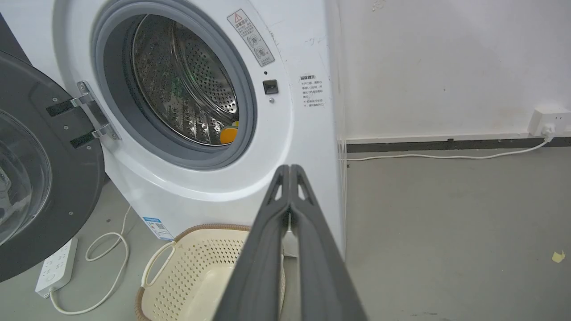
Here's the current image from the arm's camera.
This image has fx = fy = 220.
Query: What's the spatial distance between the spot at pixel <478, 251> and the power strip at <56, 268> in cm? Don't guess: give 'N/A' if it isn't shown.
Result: 129.5
